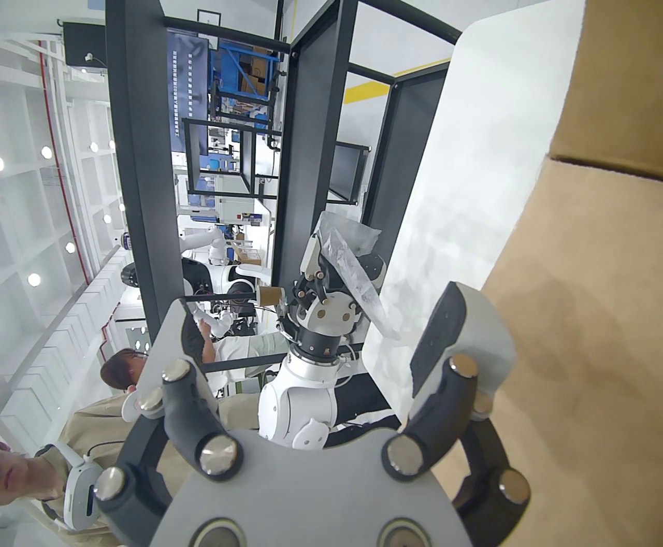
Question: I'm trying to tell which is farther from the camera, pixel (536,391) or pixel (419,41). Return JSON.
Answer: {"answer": "pixel (419,41)"}

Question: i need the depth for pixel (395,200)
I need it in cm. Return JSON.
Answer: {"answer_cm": 79.5}

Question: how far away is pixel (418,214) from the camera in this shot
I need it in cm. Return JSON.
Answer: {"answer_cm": 40.4}

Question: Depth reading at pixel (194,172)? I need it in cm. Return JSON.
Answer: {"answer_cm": 136.9}

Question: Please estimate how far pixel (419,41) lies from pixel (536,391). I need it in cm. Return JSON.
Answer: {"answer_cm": 158.3}

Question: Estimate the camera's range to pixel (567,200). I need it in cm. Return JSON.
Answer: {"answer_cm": 9.4}

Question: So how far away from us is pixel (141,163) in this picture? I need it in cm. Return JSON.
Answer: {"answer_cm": 41.1}

